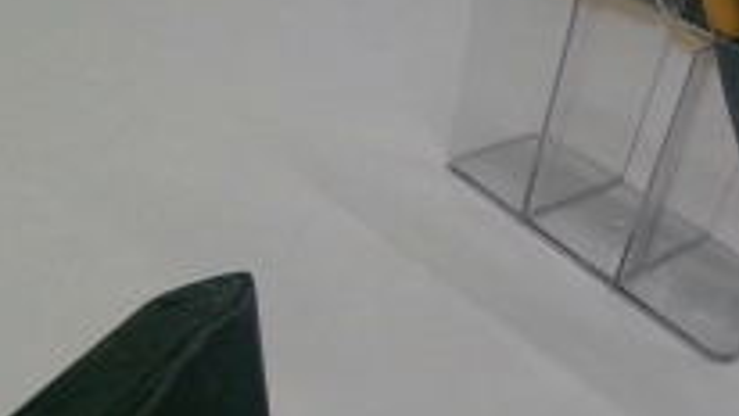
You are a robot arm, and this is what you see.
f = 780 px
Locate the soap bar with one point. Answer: I can't tell, because I don't see any soap bar.
What's the z-distance of the holder near (661, 127) from the camera? Use a full sentence. Answer: The holder near (661, 127) appears at a camera distance of 20.6 cm.
